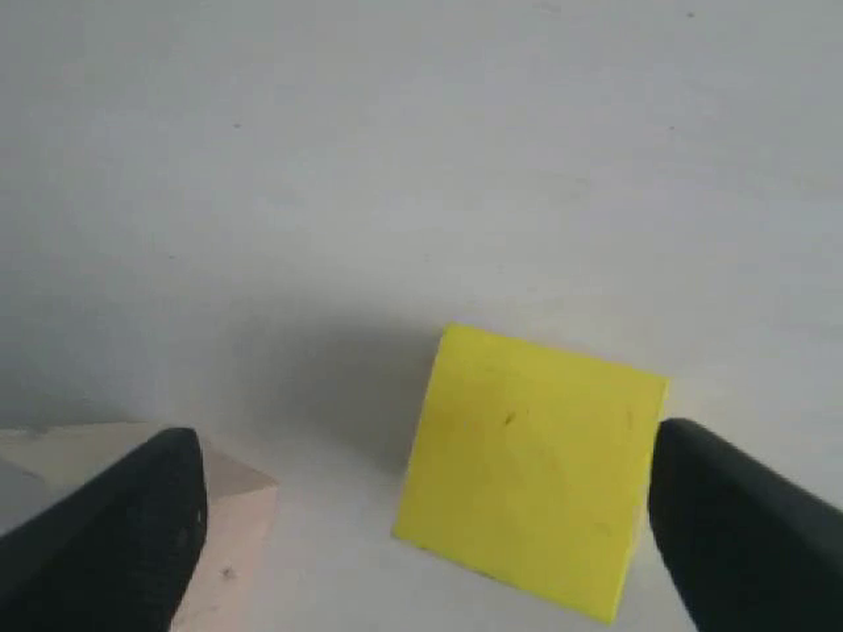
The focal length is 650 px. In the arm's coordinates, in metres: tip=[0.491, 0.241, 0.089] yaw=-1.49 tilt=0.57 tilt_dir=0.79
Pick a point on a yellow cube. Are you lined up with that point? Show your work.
Yellow cube: at (526, 469)
Where the gripper would land: (495, 435)
Error right in the picture ≈ 0.007 m
Error up in the picture ≈ -0.008 m
Picture right, in the arm's axes = (cos(yaw), sin(yaw)) = (cos(-1.49), sin(-1.49)) = (0.081, -0.997)
Picture up, in the arm's axes = (-sin(yaw), cos(yaw)) = (0.997, 0.081)
Move = error right × picture right + error up × picture up = 0.007 × (0.081, -0.997) + (-0.008) × (0.997, 0.081) = (-0.007, -0.008) m
Target = tip + move = (0.491, 0.241) + (-0.007, -0.008) = (0.484, 0.233) m
Length of the move = √((-0.007)² + (-0.008)²) = 0.011 m
Lined up (within 0.02 m)? 0.011 < 0.02, so yes
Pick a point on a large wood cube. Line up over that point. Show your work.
Large wood cube: at (232, 527)
Where the gripper would land: (495, 435)
Error right in the picture ≈ -0.106 m
Error up in the picture ≈ -0.046 m
Picture right, in the arm's axes = (cos(yaw), sin(yaw)) = (cos(-1.49), sin(-1.49)) = (0.081, -0.997)
Picture up, in the arm's axes = (-sin(yaw), cos(yaw)) = (0.997, 0.081)
Move = error right × picture right + error up × picture up = -0.106 × (0.081, -0.997) + (-0.046) × (0.997, 0.081) = (-0.054, 0.102) m
Target = tip + move = (0.491, 0.241) + (-0.054, 0.102) = (0.437, 0.343) m
Length of the move = √((-0.054)² + 0.102²) = 0.115 m
Lined up before the move (within 0.02 m)? 0.115 ≥ 0.02, so no
